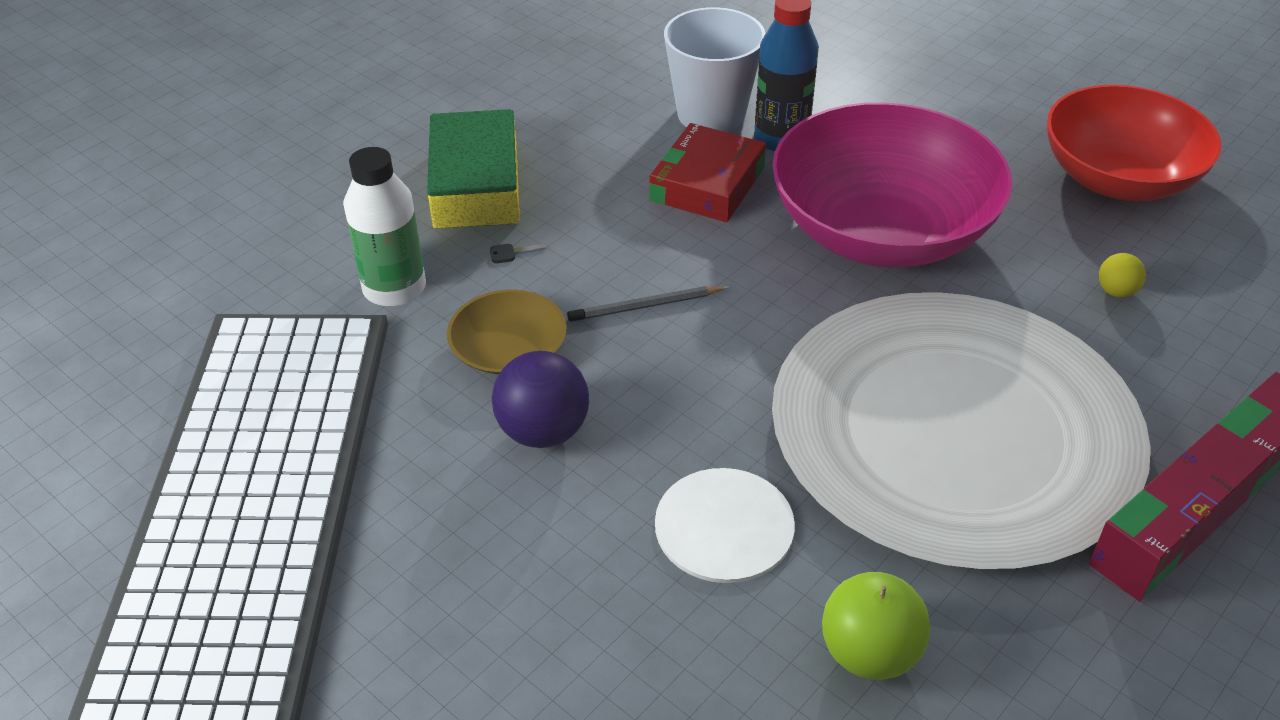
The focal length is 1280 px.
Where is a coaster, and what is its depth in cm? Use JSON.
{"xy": [724, 525], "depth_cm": 83.7}
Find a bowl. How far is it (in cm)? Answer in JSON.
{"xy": [504, 328], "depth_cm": 97.0}
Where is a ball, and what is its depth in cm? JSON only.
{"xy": [1122, 275], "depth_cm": 97.2}
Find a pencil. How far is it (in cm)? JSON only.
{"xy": [642, 302], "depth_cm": 98.5}
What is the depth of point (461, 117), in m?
1.10
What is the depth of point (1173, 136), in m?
1.11
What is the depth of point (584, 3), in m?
1.32
